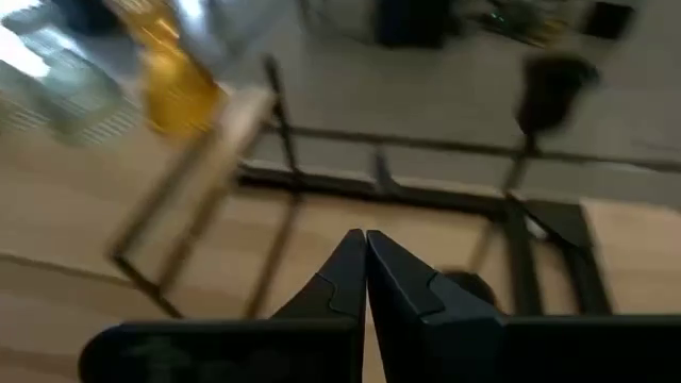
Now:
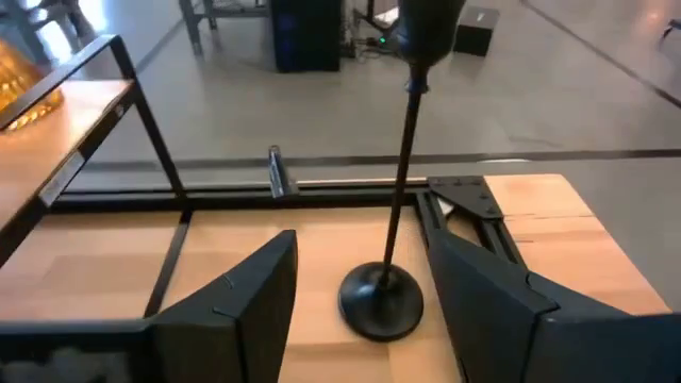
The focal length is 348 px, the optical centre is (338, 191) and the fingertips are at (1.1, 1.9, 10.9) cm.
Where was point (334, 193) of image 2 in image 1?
[431, 198]
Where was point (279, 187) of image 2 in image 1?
[381, 185]
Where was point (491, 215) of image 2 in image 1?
[582, 244]
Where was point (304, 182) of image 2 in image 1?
[404, 183]
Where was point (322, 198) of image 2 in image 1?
[419, 200]
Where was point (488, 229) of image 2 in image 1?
[577, 257]
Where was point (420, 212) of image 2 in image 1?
[510, 229]
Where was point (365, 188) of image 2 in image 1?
[461, 197]
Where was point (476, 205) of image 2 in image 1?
[567, 232]
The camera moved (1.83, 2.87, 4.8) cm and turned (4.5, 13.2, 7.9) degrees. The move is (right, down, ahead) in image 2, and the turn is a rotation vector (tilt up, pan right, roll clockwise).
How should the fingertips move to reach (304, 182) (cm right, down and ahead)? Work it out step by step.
Same point in image 1: (404, 183)
Lens distortion: small
Without the rotation = (404, 183) rotated by (-4.5, -13.2, -7.9) degrees = (323, 207)
Parallax in y = 207 - 182 = 25 px
Pixels from centre = 207 - 191 = 16 px
Depth = (focal length · move down - pixels from centre · move ahead) / parallax = (348 · 2.87 - 16 · 4.8) / 25 = (998.76 - 76.8) / 25 = 921.96 / 25 = 36.9 cm
Right of the camera = (x - centre x) · depth / focal length = (304 - 338) · 36.9 / 348 = -3.6 cm
Down from the camera = (y - centre y) · depth / focal length = (182 - 191) · 36.9 / 348 = -1.0 cm
From the fingertips = (right, down, depth) - fingertips = (-3.6, -1.0, 36.9) - (1.1, 1.9, 10.9) = (-4.7, -2.9, 26.0) cm
Would the fingertips close on that exact spot? no
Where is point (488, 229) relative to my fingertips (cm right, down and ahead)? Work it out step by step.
Same point in image 1: (577, 257)
Lens distortion: small
Without the rotation = (577, 257) rotated by (-4.5, -13.2, -7.9) degrees = (483, 251)
Parallax in y = 251 - 229 = 22 px
Pixels from centre = 251 - 191 = 60 px
Depth = (focal length · move down - pixels from centre · move ahead) / parallax = (348 · 2.87 - 60 · 4.8) / 22 = (998.76 - 288) / 22 = 710.76 / 22 = 32.3 cm
Right of the camera = (x - centre x) · depth / focal length = (488 - 338) · 32.3 / 348 = 13.9 cm
Down from the camera = (y - centre y) · depth / focal length = (229 - 191) · 32.3 / 348 = 3.5 cm
From the fingertips = (right, down, depth) - fingertips = (13.9, 3.5, 32.3) - (1.1, 1.9, 10.9) = (12.8, 1.6, 21.4) cm
Would the fingertips close on that exact spot? no
